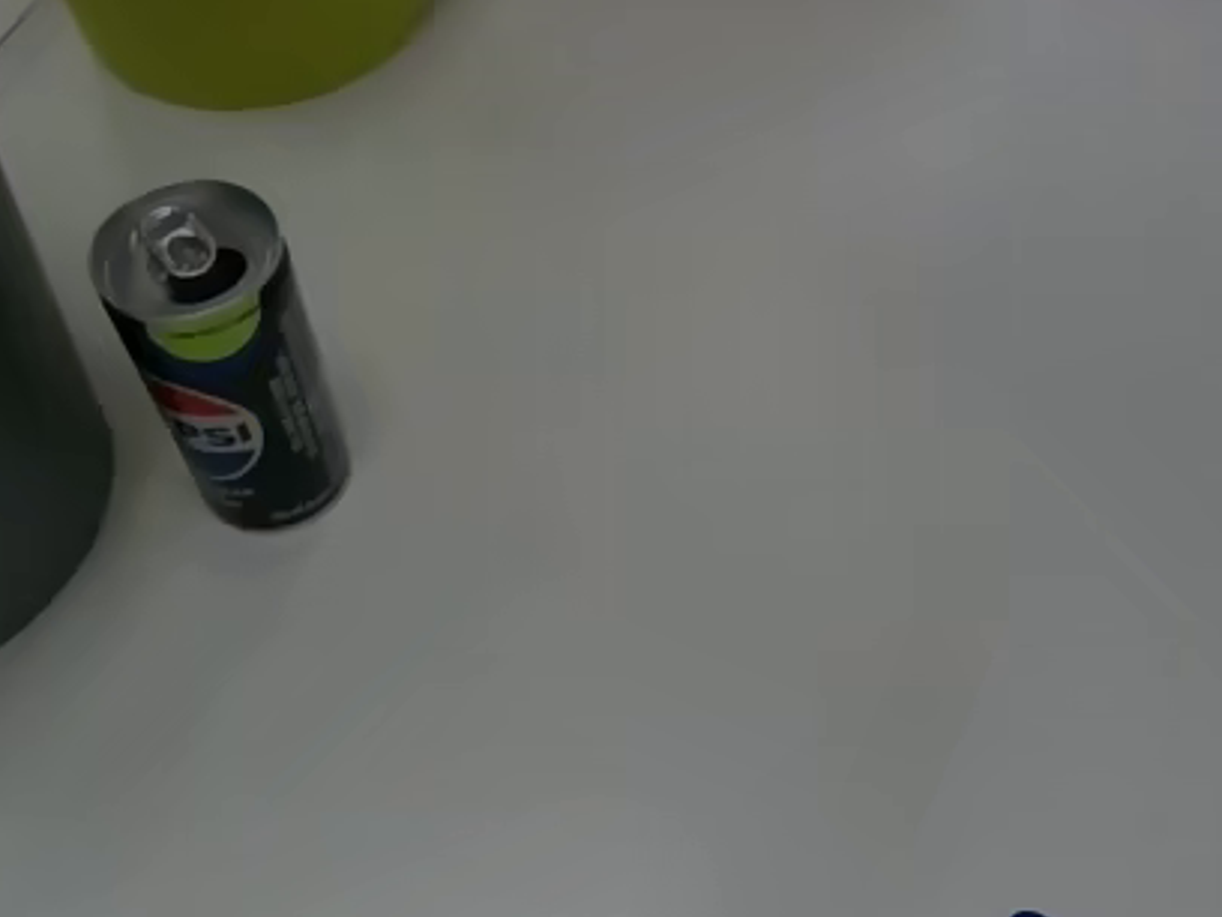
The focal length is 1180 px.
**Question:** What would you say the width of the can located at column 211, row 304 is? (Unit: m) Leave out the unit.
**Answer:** 0.048

